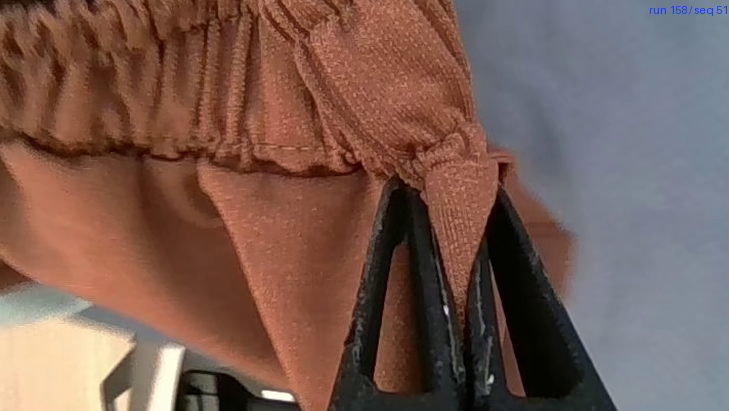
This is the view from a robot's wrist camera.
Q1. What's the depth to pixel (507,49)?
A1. 372 mm

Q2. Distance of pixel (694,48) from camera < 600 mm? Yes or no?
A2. yes

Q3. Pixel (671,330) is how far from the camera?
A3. 392 mm

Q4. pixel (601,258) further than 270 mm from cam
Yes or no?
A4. yes

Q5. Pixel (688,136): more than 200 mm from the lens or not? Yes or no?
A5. yes

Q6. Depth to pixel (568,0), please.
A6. 359 mm

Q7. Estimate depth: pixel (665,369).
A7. 399 mm

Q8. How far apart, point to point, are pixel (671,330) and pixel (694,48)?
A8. 166 mm

